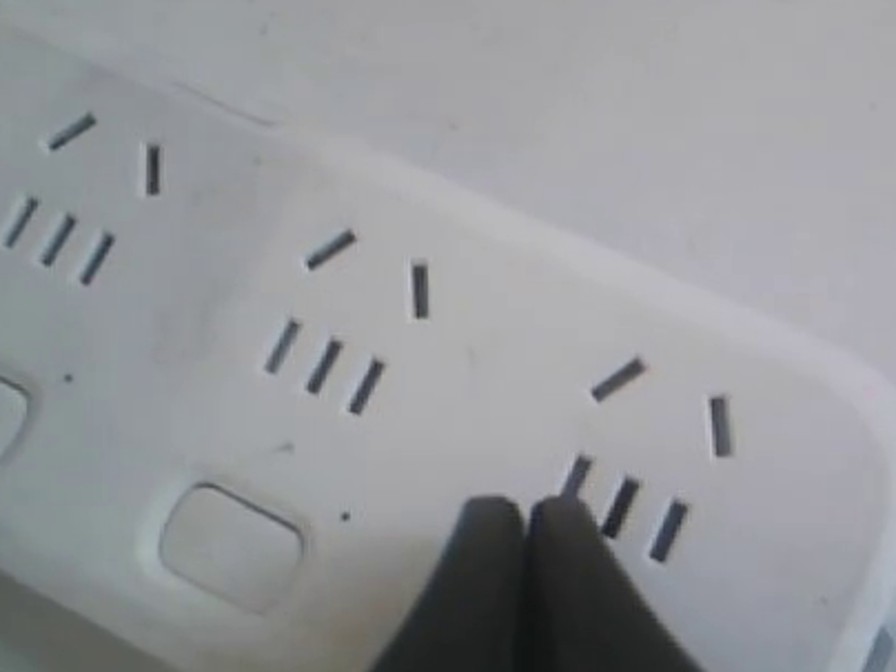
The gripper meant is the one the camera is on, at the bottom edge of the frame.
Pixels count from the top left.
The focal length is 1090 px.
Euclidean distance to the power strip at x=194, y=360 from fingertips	53 millimetres.
